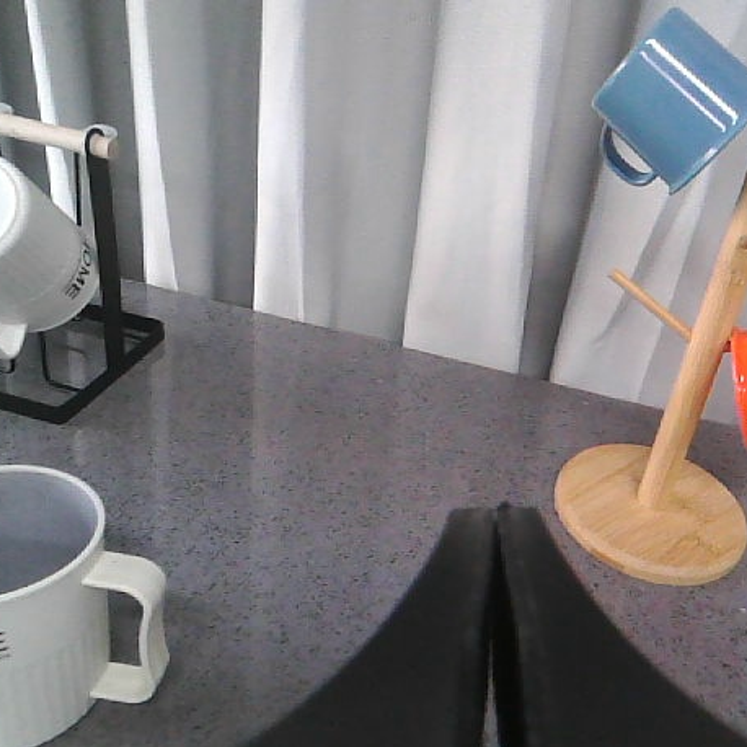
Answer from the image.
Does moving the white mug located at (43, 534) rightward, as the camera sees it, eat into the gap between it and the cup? yes
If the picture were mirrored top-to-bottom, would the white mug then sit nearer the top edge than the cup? yes
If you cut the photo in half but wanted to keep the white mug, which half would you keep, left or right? left
